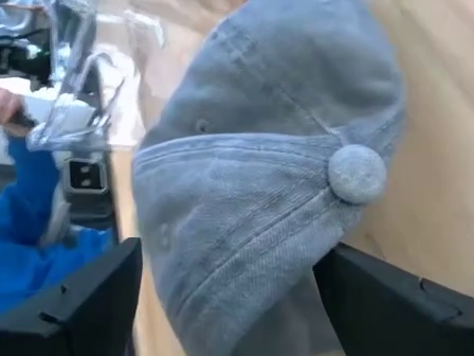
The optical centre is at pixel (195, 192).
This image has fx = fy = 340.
How far is the top button from the fingertips along the camera's axes (x right, y down, z forward)? Express x, y, z in centimetres as the signed offset from the fingertips to it. -> (3.4, -2.4, -1.3)
